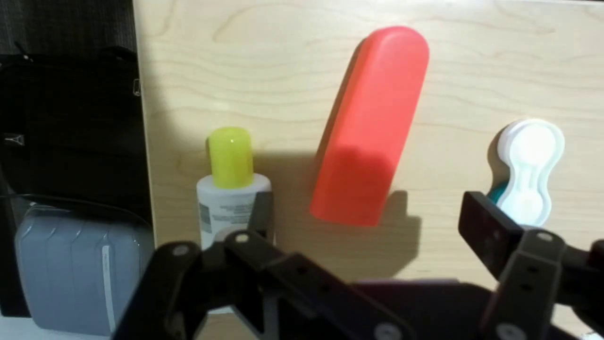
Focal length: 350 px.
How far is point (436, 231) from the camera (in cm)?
21.8
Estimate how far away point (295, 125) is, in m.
0.20
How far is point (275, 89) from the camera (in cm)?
19.2
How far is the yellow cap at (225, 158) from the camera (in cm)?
17.9
